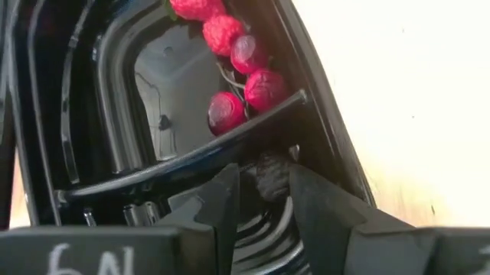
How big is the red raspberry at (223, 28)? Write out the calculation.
Physical size ≈ 2.1 cm
Edges: (210, 48), (231, 17)
Size in pixels = sqrt((231 - 210)^2 + (48 - 17)^2) = 37 px
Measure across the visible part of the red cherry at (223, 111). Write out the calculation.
Physical size ≈ 2.1 cm
Edges: (208, 119), (241, 102)
Size in pixels = sqrt((241 - 208)^2 + (119 - 102)^2) = 37 px
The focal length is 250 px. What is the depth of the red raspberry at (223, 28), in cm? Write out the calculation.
Distance from the camera = focal length * physical size / size in pixels = 250 * 2.1 / 37 = 14.2 cm
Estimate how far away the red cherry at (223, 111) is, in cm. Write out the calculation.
Distance from the camera = focal length * physical size / size in pixels = 250 * 2.1 / 37 = 14.2 cm
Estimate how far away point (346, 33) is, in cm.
14.1
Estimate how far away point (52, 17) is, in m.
0.173
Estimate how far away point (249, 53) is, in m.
0.129
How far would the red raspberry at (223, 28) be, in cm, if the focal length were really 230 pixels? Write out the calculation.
Distance from the camera = focal length * physical size / size in pixels = 230 * 2.1 / 37 = 13.1 cm
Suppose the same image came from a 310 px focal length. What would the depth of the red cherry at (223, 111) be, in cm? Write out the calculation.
Distance from the camera = focal length * physical size / size in pixels = 310 * 2.1 / 37 = 17.6 cm
